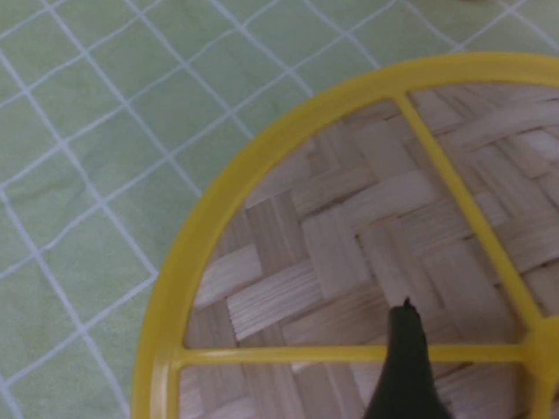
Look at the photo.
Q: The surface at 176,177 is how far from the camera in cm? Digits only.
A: 24.8
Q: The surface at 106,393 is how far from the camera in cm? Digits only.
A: 20.9
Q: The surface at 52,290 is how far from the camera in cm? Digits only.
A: 23.4
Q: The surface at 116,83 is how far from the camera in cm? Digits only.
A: 28.1
